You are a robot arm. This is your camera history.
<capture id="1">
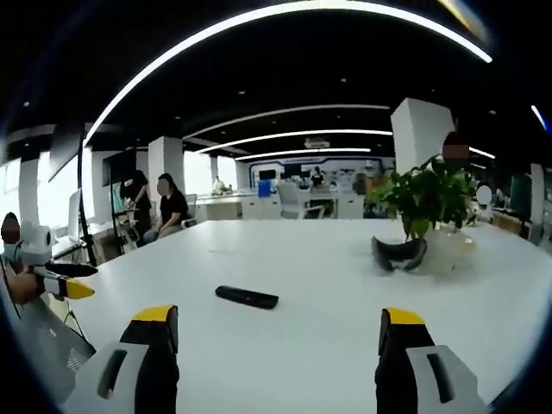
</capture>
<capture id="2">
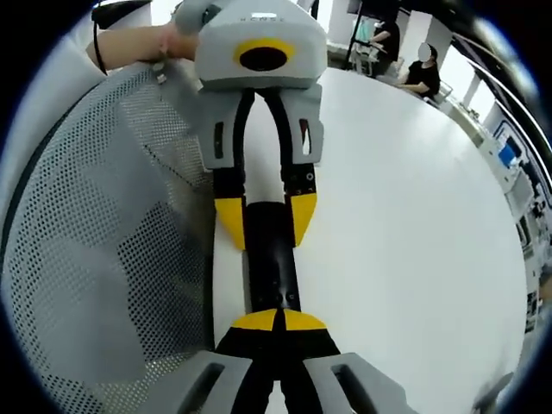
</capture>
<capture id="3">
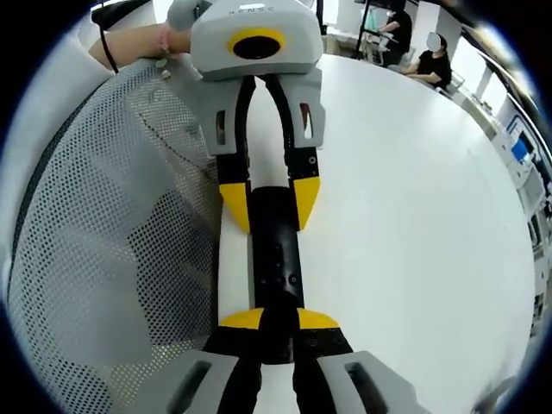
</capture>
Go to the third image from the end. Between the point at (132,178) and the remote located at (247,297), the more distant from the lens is the point at (132,178).
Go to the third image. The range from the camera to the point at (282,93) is 4.2 inches.
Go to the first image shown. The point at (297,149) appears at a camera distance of 191.6 inches.
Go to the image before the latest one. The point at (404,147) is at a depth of 10.2 inches.
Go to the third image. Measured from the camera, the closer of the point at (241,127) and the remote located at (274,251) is the point at (241,127).
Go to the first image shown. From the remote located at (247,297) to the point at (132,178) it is 73.6 inches.
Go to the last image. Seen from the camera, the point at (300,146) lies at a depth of 4.8 inches.
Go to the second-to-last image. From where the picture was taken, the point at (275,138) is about 9.1 inches away.
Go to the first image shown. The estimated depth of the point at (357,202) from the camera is 97.3 inches.
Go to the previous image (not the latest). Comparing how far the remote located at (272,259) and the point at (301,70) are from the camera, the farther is the remote located at (272,259).
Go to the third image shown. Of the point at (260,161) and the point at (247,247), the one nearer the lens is the point at (247,247).
